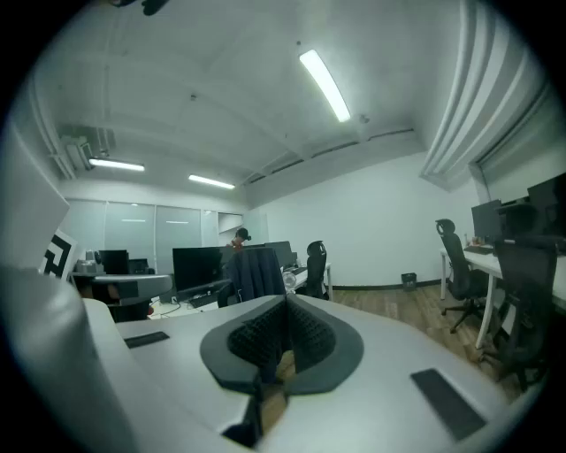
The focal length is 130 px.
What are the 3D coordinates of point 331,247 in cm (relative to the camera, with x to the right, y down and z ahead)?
(109.0, 49.5, 312.7)

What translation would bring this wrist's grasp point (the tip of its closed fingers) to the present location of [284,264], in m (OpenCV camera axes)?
(-0.015, 0.518, 1.858)

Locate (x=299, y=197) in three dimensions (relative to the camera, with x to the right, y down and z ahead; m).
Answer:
(0.390, -0.835, 3.816)

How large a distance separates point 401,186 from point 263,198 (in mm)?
4038

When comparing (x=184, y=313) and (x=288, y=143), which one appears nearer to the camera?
(x=184, y=313)

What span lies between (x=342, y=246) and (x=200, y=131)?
4193 millimetres

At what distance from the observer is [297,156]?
3862 mm

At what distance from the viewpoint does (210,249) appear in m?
1.175

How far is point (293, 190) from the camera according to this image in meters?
3.981

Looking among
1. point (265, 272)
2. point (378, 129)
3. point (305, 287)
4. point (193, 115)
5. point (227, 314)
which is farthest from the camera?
point (378, 129)

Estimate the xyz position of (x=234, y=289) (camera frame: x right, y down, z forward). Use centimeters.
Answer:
(-24.1, 29.8, 58.0)

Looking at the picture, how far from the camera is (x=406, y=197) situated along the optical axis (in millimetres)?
2215

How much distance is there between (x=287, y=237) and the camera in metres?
3.913

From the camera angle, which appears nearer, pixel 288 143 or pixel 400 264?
pixel 400 264

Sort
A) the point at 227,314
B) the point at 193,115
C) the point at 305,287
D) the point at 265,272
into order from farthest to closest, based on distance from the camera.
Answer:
1. the point at 193,115
2. the point at 305,287
3. the point at 265,272
4. the point at 227,314

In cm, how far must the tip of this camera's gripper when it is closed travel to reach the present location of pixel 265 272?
61.8

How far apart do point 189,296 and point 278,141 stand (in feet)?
11.938

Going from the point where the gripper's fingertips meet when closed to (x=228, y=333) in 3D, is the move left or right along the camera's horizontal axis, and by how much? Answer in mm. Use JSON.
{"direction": "left", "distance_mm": 20}

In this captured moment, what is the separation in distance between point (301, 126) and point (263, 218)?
9.785 feet

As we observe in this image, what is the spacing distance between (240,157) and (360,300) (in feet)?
14.920

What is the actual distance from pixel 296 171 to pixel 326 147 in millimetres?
1139

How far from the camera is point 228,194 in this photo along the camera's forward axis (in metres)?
4.564

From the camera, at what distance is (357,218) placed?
2.823 m

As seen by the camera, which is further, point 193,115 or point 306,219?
point 306,219

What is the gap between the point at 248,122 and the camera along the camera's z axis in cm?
242.8

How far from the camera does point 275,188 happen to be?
14.561ft

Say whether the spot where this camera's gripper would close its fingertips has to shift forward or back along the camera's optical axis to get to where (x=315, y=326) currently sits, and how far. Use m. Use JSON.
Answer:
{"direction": "back", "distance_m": 0.037}
